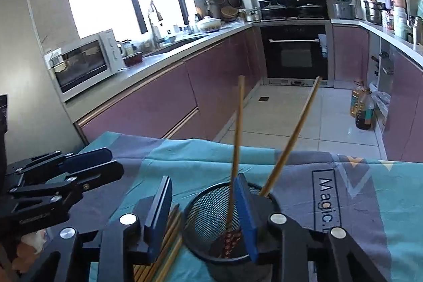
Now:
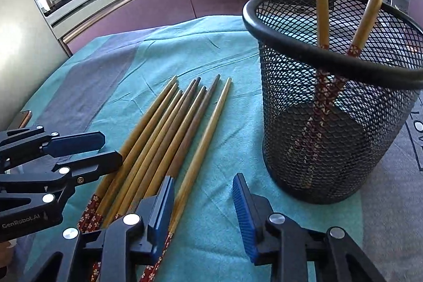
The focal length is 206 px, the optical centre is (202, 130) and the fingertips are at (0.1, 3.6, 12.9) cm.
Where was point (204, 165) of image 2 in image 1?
[176, 261]
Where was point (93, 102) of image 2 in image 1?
[108, 205]
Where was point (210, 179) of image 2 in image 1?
[178, 269]
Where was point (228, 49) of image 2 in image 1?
[200, 179]
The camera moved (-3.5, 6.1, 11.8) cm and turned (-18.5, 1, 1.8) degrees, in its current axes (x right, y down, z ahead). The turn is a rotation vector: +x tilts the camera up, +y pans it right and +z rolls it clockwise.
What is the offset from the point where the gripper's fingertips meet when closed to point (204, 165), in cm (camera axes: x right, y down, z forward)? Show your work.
In image 1: (176, 261)
Lens distortion: too large to triangulate
Depth ≈ 13.3 cm
Right of the camera = (x − centre x) × depth / focal length = (204 − 202) × 13.3 / 206 = 0.1 cm
Down from the camera = (y − centre y) × depth / focal length = (165 − 130) × 13.3 / 206 = 2.3 cm
From the fingertips = (right, down, depth) − fingertips = (0.1, 2.3, 13.3) − (0.1, 3.6, 12.9) = (0.0, -1.3, 0.4) cm
Between the fingers? maybe
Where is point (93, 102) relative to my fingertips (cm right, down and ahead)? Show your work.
In image 1: (108, 205)
Lens distortion: too large to triangulate
Depth ≈ 22.0 cm
Right of the camera ≈ -13.0 cm
Down from the camera ≈ -3.4 cm
From the fingertips = (right, down, depth) − fingertips = (-13.0, -3.4, 22.0) − (0.1, 3.6, 12.9) = (-13.1, -7.0, 9.1) cm
Between the fingers? no
